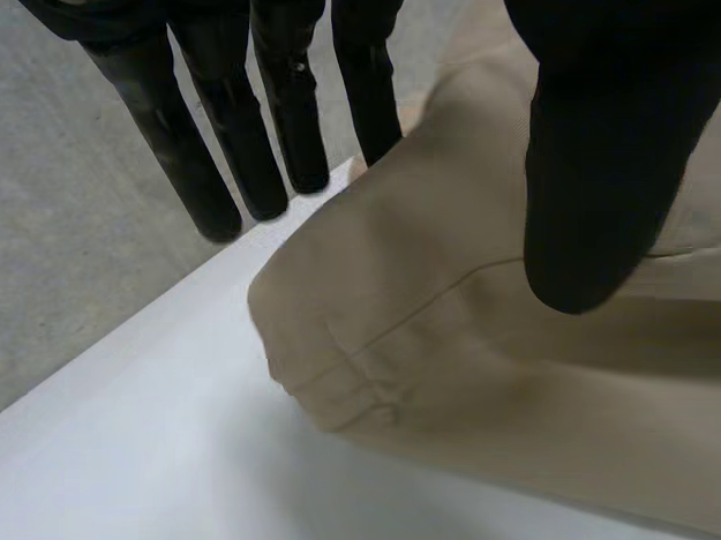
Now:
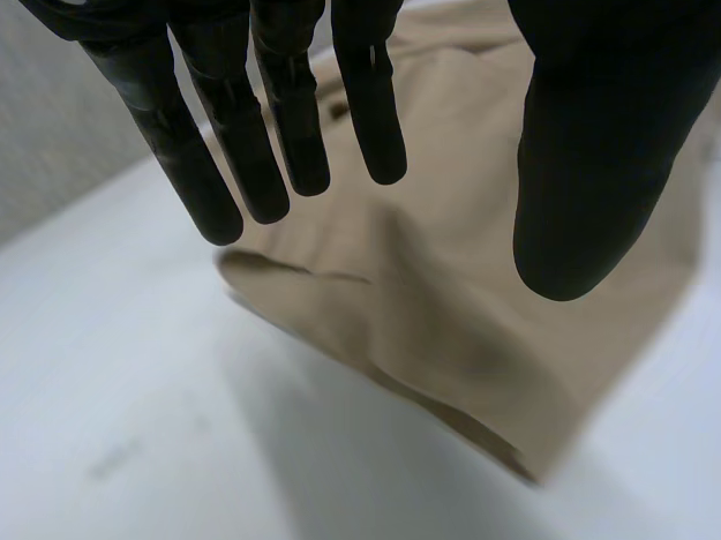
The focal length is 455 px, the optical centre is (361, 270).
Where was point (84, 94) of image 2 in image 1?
out of view
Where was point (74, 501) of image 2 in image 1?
out of view
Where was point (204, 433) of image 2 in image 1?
out of view
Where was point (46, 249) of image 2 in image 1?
out of view
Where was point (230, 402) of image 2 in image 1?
out of view
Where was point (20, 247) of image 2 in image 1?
out of view
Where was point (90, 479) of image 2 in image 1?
out of view
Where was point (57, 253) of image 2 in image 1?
out of view
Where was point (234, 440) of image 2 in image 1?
out of view
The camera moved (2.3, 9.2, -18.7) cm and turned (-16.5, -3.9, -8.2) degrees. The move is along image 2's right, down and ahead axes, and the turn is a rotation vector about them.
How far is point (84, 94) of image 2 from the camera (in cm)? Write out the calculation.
In image 1: out of view, so can't triangulate
Depth ≈ 63.0 cm
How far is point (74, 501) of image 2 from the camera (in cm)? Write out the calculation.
In image 1: out of view, so can't triangulate
Depth ≈ 21.5 cm
